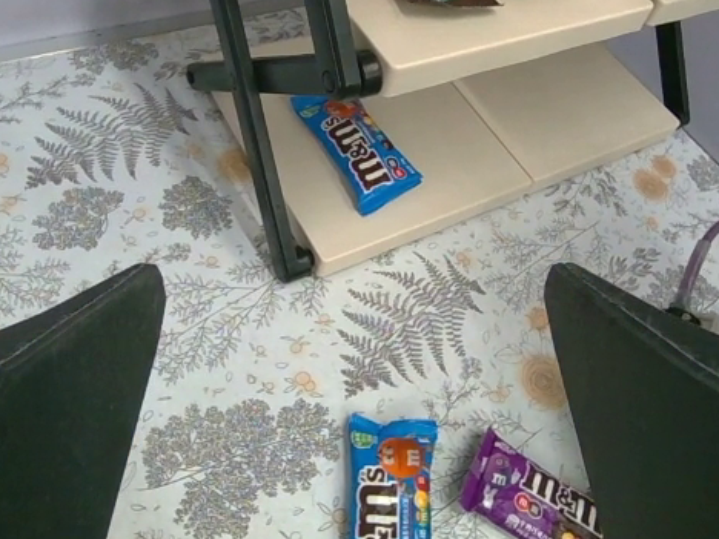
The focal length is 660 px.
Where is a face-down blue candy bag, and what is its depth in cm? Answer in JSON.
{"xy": [394, 447], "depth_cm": 44.6}
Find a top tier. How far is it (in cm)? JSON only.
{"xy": [438, 42], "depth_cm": 37.9}
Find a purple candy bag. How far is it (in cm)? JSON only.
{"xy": [515, 495], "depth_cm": 44.7}
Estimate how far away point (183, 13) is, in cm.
68.4
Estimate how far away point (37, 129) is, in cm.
55.6
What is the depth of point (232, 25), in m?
0.47
